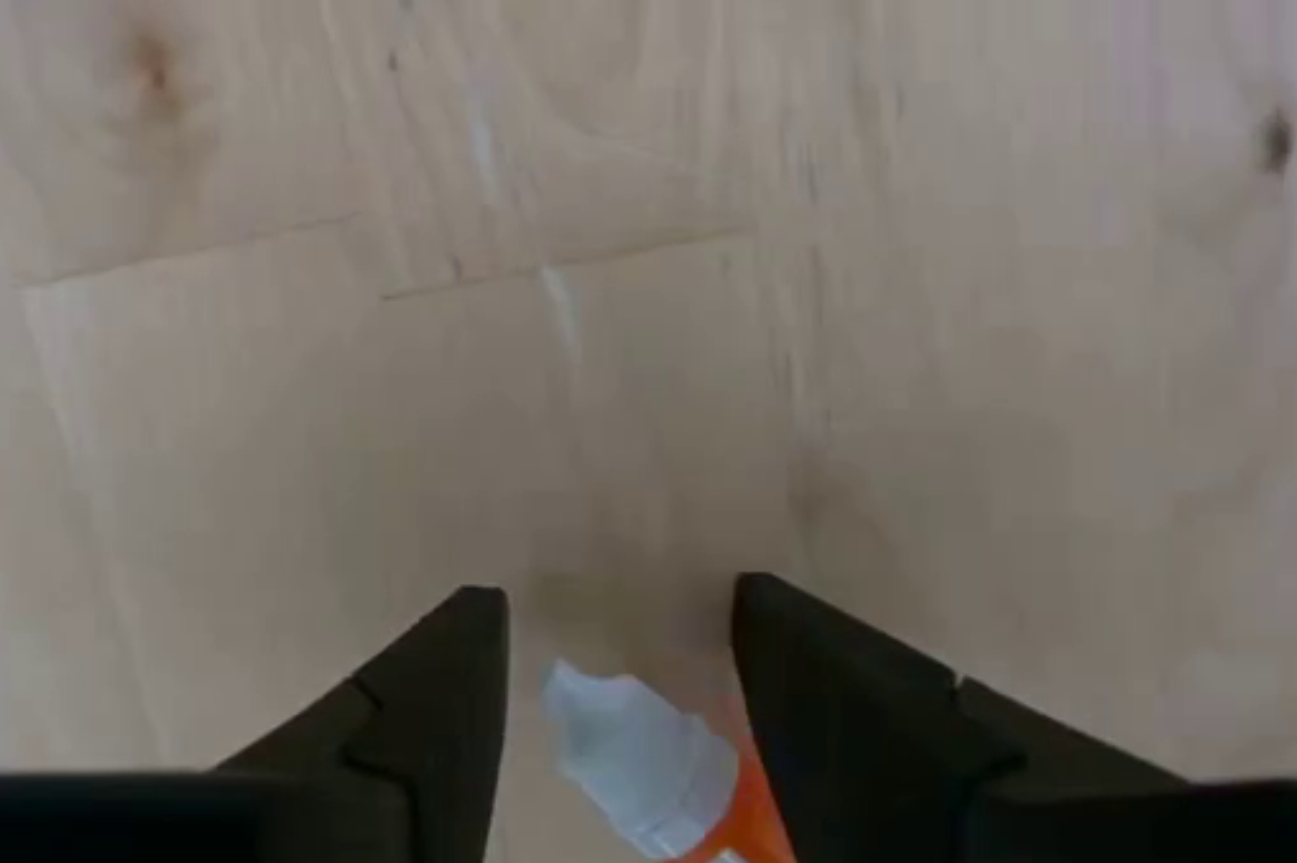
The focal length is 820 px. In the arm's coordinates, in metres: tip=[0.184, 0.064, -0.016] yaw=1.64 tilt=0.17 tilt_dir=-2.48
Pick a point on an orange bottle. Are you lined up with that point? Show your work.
Orange bottle: pixel (665, 780)
Going straight down, the gripper lands at: (626, 600)
Offset right in the image ≈ 0.005 m
Offset up in the image ≈ -0.019 m
Image right, in the arm's axes = (cos(yaw), sin(yaw)) = (cos(1.64), sin(1.64)) = (-0.069, 0.998)
Image up, in the arm's axes = (-sin(yaw), cos(yaw)) = (-0.998, -0.069)
Move = offset right × image right + offset up × image up = 0.005 × (-0.069, 0.998) + (-0.019) × (-0.998, -0.069) = (0.019, 0.006) m
Goal = tip + move = (0.184, 0.064) + (0.019, 0.006) = (0.203, 0.070) m
Distance to move = √(0.019² + 0.006²) = 0.01992 m
Lined up (within 0.02 m)? 0.01992 < 0.02, so yes
